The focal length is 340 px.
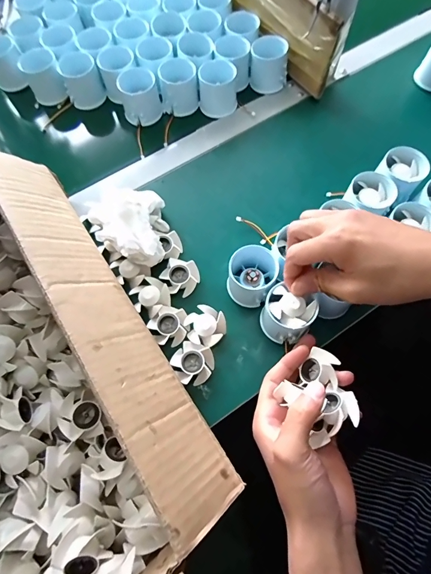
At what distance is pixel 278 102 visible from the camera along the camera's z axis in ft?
1.67

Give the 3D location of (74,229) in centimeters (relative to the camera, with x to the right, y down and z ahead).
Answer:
(-14.4, -5.9, 34.9)

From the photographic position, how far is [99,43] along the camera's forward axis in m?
0.50

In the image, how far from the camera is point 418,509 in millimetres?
405

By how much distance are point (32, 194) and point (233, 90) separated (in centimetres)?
32.4

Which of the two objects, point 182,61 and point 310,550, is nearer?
point 310,550

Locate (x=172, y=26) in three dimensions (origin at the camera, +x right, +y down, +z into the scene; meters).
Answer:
(-0.065, -0.390, 0.509)

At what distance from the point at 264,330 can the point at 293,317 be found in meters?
0.05

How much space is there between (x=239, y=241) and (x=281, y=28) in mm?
325

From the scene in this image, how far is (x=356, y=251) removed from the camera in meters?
0.27

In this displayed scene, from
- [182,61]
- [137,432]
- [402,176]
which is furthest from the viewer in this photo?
[182,61]

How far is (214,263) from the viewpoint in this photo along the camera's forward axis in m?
0.42

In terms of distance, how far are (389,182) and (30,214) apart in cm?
38.4

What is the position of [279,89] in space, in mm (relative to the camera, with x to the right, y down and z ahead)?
(97, -299, 516)

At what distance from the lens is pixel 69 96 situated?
51.2cm

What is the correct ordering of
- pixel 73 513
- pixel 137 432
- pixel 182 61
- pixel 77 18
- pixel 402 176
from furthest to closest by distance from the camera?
pixel 77 18, pixel 182 61, pixel 402 176, pixel 73 513, pixel 137 432

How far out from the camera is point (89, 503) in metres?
0.28

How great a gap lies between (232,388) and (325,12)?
463mm

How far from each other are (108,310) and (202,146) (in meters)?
0.29

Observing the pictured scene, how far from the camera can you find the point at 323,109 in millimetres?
501

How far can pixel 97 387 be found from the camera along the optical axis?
0.25m

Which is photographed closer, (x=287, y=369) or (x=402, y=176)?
(x=287, y=369)

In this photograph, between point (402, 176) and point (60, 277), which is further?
point (402, 176)
